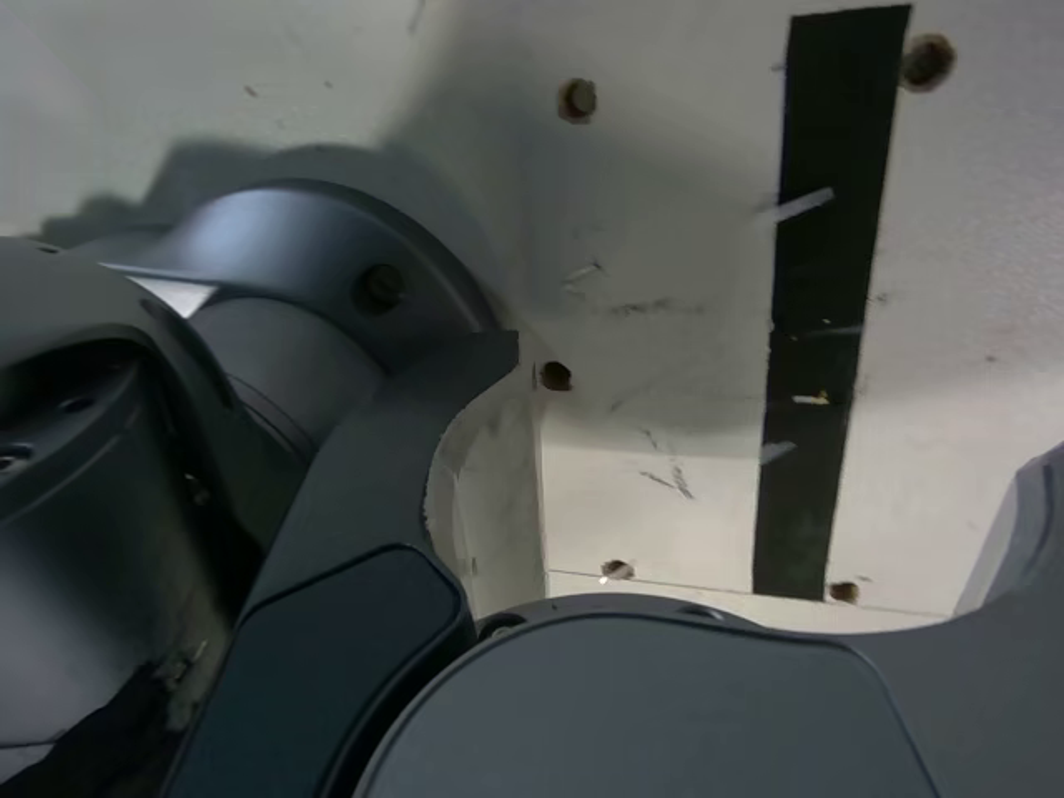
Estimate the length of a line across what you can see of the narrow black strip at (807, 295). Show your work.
Physical size ≈ 2.0 cm
Endpoints: (773, 290), (867, 304)
Apparent size = √((867 - 773)² + (304 - 290)²) = 95 px
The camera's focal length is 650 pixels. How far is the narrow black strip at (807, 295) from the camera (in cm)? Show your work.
Depth = focal length × physical size / apparent size = 650 × 2.0 / 95 = 13.7 cm
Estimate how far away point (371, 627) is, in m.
0.07
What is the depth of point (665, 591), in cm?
20.7
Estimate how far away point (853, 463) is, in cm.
16.5
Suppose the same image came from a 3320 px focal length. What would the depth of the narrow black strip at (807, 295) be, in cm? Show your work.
Depth = focal length × physical size / apparent size = 3320 × 2.0 / 95 = 69.9 cm
